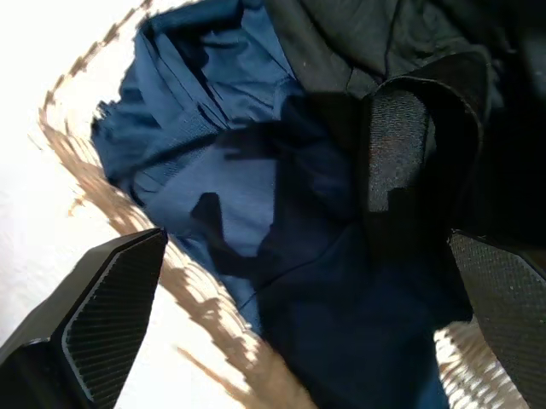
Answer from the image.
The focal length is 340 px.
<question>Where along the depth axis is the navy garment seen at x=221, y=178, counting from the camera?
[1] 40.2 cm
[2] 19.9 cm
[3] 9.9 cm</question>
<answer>2</answer>
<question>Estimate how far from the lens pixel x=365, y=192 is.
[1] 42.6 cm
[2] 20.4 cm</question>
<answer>2</answer>
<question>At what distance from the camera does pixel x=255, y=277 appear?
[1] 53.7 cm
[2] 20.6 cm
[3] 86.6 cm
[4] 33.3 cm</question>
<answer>2</answer>
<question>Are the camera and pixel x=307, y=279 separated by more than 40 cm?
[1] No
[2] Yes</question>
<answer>1</answer>
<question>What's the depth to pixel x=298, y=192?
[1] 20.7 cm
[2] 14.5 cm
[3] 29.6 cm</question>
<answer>1</answer>
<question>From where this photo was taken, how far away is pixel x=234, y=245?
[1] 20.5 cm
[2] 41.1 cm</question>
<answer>1</answer>
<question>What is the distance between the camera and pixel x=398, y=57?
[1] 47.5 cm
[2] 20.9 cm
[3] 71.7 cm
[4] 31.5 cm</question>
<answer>2</answer>
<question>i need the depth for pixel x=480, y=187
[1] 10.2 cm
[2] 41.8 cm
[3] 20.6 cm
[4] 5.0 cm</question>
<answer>3</answer>
